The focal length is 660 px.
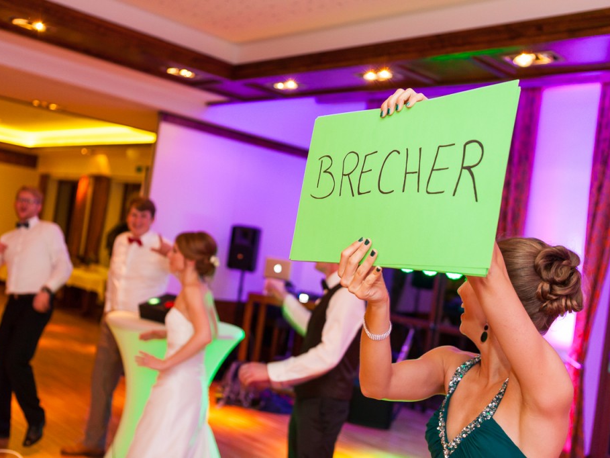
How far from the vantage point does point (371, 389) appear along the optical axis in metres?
1.67

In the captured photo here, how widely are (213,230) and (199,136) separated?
1.17 m

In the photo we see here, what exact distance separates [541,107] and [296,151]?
11.1 feet

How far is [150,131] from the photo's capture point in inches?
321

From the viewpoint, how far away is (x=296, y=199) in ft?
30.2

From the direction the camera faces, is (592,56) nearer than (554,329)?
Yes

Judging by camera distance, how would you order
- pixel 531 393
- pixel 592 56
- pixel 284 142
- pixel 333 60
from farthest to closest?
pixel 284 142 → pixel 333 60 → pixel 592 56 → pixel 531 393

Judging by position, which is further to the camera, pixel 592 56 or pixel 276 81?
pixel 276 81

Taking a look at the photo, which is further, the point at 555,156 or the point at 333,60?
the point at 555,156

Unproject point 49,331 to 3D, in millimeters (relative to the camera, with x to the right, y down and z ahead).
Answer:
(-3878, 1556, 9904)

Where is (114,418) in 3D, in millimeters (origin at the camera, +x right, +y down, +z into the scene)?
(-1698, 1683, 5812)

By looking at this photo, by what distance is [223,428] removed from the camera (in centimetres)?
599

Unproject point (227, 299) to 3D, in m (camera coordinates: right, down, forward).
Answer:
(-1.00, 0.90, 8.41)

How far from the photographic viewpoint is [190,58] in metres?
5.96

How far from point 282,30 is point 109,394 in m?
3.40

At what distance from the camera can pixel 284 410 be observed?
7.02m

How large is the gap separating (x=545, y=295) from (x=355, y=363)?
217 centimetres

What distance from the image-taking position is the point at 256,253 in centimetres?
835

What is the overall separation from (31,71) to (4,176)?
8778mm

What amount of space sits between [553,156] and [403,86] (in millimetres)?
1993

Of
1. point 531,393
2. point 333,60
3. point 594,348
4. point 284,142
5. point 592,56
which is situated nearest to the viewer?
point 531,393

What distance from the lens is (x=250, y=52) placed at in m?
6.26

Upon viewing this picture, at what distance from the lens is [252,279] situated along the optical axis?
872 cm
